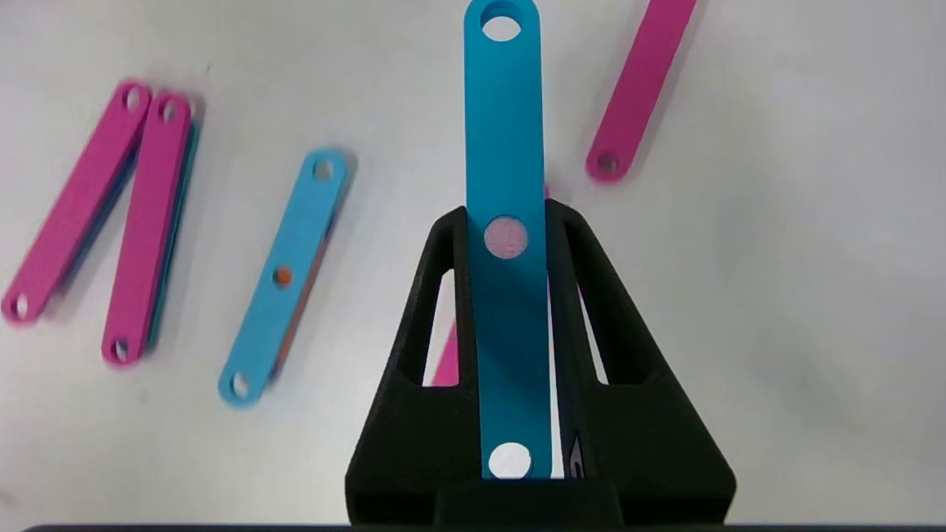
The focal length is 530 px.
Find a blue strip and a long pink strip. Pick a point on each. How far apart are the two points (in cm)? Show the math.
Blue strip: at (502, 63), depth ≈ 12.9 cm
Long pink strip: at (165, 130), depth ≈ 24.2 cm
Difference in the image plane ≈ 14.7 cm
Depth difference = 24.2 − 12.9 = 11.3 cm
Straight-line distance = √(difference in the image plane² + depth difference²) = √(14.7² + 11.3²) = 18.5 cm
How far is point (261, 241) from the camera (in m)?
0.245
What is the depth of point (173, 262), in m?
0.251
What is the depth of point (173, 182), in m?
0.242
